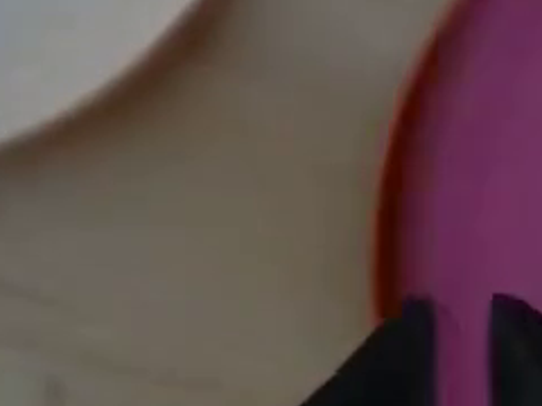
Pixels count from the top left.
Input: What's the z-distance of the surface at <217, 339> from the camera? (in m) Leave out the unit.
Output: 0.192
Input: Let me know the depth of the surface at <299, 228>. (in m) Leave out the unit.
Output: 0.192
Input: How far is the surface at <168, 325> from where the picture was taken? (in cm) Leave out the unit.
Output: 19.2
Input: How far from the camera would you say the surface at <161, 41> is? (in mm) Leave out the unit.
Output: 188
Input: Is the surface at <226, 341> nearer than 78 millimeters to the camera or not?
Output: No
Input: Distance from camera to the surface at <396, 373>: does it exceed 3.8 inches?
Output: No
